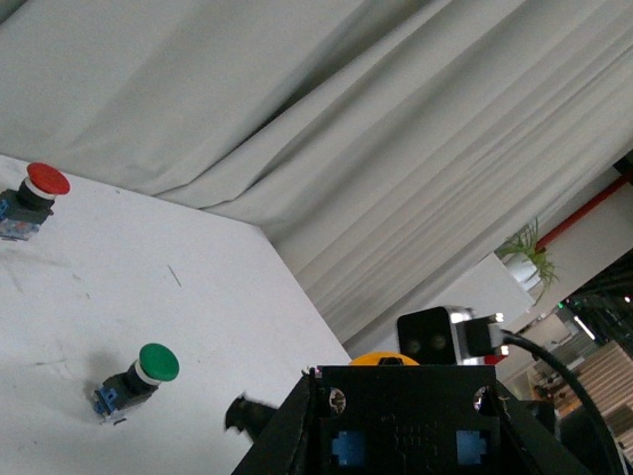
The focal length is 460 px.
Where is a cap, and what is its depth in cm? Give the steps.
Pixel: (160, 364)
Endpoints: (143, 347), (174, 378)
Size in pixels = √((174 - 143)² + (378 - 347)²) = 44 px
Actual size ≈ 3.7 cm
Distance from the camera = focal length · actual size / size in pixels = 460 · 3.7 / 44 = 38.7 cm
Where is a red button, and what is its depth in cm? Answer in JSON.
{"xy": [48, 179], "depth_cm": 42.1}
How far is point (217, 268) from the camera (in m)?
0.725
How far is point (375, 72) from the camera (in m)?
0.729
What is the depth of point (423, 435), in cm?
8.1
